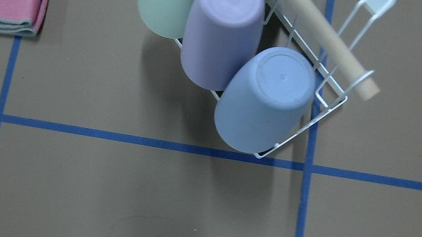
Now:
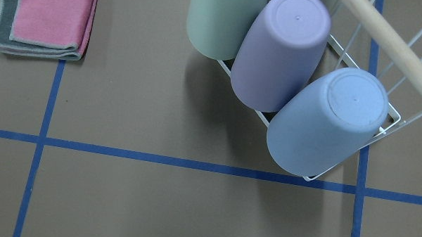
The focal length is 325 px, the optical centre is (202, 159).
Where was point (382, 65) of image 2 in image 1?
hidden
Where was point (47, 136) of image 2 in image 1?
[4, 113]
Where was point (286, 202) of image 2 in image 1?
[238, 178]
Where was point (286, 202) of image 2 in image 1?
[238, 179]
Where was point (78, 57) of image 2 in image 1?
[33, 33]
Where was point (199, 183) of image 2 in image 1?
[155, 160]
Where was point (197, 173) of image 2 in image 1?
[153, 150]
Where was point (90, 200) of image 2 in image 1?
[48, 177]
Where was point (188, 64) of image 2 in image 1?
[145, 42]
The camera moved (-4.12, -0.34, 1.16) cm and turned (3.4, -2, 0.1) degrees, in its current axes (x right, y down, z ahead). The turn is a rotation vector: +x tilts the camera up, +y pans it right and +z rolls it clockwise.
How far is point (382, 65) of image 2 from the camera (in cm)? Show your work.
Same point in image 1: hidden, so can't triangulate
Estimated depth ≈ 40.3 cm
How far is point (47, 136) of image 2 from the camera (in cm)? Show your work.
Same point in image 1: (4, 113)
Lens distortion: small
With the camera's turn undone = (4, 113) rotated by (-3.4, 2, -0.1) degrees = (20, 134)
Parallax in x = 20 - 47 = -27 px
Pixels from centre = 20 - 202 = -182 px
Depth = (focal length · move right - pixels from centre · move ahead) / parallax = (325 · (-4.12) - (-182) · 1.16) / (-27) = (-1339 - (-211.12)) / (-27) = -1127.88 / (-27) = 41.8 cm
